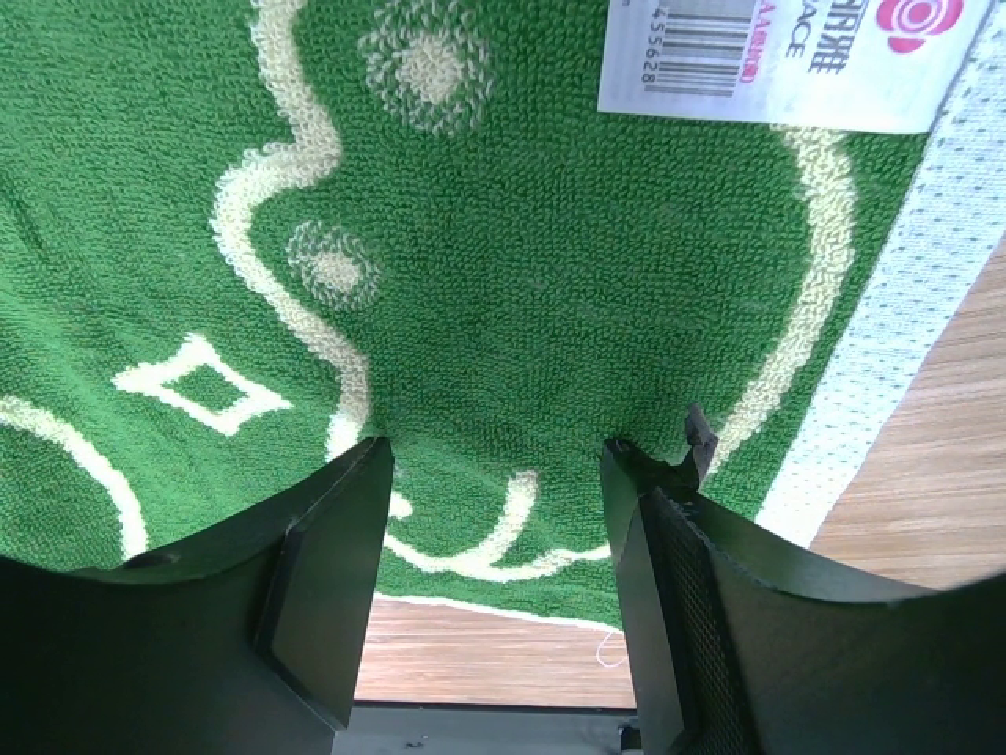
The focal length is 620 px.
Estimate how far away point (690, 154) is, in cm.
9.9
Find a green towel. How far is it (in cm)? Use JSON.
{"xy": [302, 228], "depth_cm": 12.1}
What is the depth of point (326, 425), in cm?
16.0
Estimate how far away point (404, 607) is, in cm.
22.6
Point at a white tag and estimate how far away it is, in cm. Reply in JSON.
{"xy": [829, 63], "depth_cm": 8.7}
